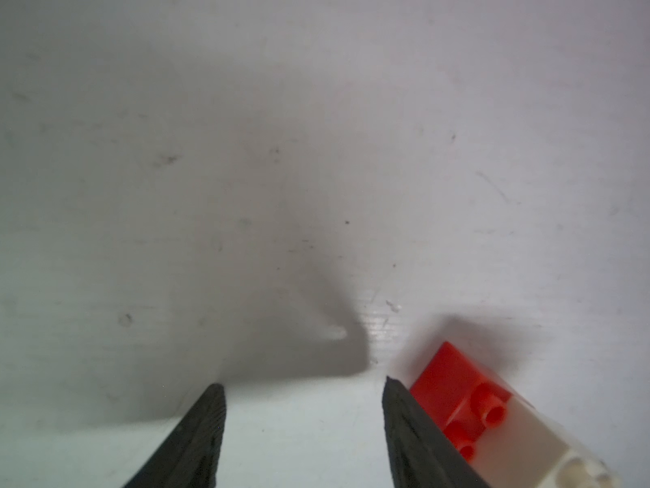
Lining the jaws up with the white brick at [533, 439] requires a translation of 0.071 meters right and 0.003 meters down.
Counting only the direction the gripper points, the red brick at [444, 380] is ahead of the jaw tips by 0.006 meters.
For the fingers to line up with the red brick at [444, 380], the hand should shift 0.050 meters right.
